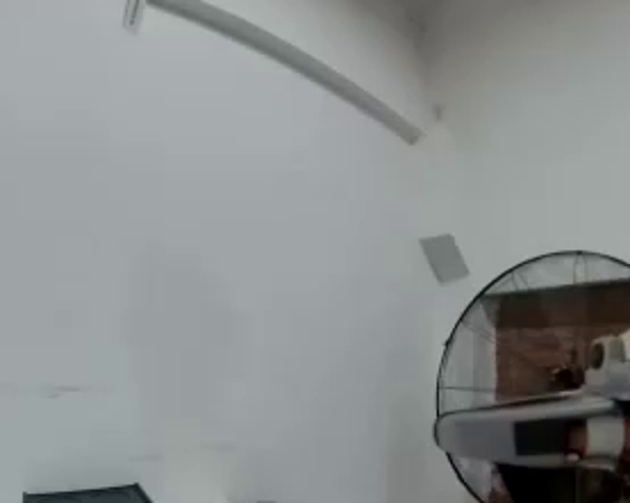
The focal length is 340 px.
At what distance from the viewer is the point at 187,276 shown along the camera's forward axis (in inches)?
29.07

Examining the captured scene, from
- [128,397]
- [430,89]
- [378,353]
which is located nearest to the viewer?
[128,397]

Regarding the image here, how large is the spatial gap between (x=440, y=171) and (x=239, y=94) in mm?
1113

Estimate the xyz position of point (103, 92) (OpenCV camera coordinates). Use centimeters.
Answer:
(-46.6, -40.1, 70.8)

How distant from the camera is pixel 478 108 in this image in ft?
5.251

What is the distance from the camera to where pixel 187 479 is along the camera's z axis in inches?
23.72

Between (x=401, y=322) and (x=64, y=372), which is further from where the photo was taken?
(x=401, y=322)

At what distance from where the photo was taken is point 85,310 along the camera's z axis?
1.854 ft

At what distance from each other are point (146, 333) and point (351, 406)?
0.668 m

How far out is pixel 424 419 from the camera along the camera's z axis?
126.2 centimetres

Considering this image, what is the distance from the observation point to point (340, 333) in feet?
3.367

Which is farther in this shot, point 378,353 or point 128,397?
point 378,353

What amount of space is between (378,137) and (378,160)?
0.114 meters

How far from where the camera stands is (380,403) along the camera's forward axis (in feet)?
3.592

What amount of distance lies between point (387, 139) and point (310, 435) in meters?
1.195

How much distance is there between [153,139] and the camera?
0.765m

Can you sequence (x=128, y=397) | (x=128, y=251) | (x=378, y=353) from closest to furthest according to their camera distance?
(x=128, y=397) < (x=128, y=251) < (x=378, y=353)

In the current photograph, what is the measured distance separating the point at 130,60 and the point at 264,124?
40.5cm

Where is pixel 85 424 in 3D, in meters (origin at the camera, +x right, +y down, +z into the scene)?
(-0.435, 0.316, 0.499)

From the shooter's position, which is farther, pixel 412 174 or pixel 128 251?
pixel 412 174

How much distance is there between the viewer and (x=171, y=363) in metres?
0.658

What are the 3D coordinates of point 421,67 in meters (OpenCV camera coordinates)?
(0.577, -0.981, 1.827)

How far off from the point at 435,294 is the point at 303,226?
2.464 ft
